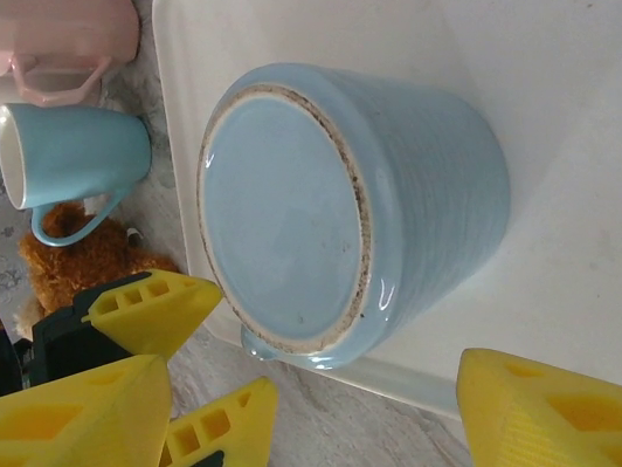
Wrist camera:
- If a vertical line through the gripper splits the frame and I delete the piece holding the pale blue mug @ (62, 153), is it the left or right piece that gets deleted?
1. right 2. left
- 2
- Were the photo reflected across its horizontal midline, where would the pale blue mug end up, left or right?
1. right 2. left
- 2
